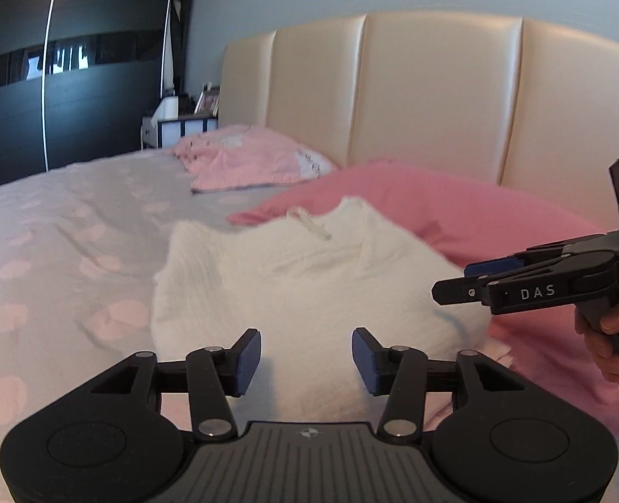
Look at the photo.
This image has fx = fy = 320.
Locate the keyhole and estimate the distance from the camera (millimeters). I can't find the keyhole in this picture.
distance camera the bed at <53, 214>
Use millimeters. roughly 570 millimeters
